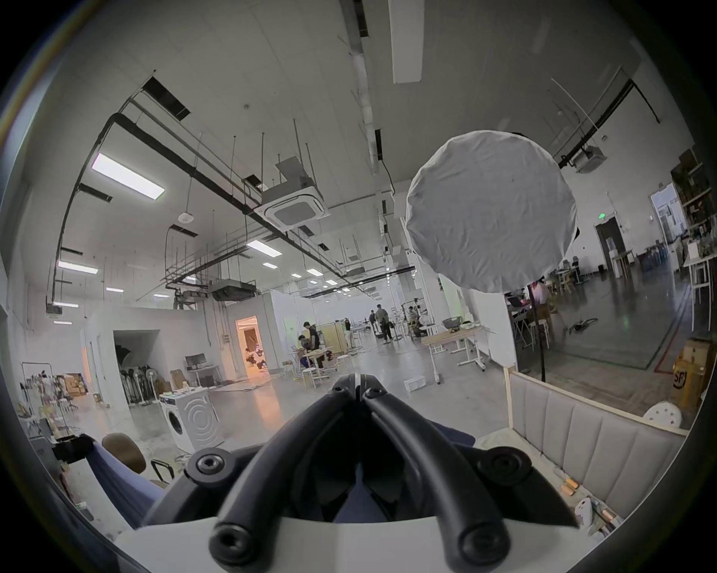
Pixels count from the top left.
Of point (251, 242) and point (312, 110), which has the smaller depth?
(A) point (251, 242) (B) point (312, 110)
Answer: (B) point (312, 110)
Straight-line distance, point (197, 222) to point (312, 110)?
(A) 23.84 m (B) 13.97 m (C) 4.80 m (D) 8.19 m
Answer: (C) 4.80 m
What's the camera's distance to point (209, 184)?
(A) 0.60 m (B) 2.35 m (C) 1.19 m (D) 0.30 m
Answer: (B) 2.35 m
Compare point (190, 306) with point (260, 140): which one is closer to the camera?
(A) point (190, 306) (B) point (260, 140)
Answer: (B) point (260, 140)
what depth is point (197, 222) at
(A) 3.02 m (B) 5.15 m (C) 8.77 m
Answer: (B) 5.15 m
need distance point (270, 144) to point (260, 140)
(A) 0.15 m (B) 0.50 m (C) 0.27 m
Answer: (C) 0.27 m
Give me the range from the camera to point (270, 144).
(A) 3.69 m (B) 2.59 m (C) 1.81 m (D) 5.27 m
Answer: (A) 3.69 m
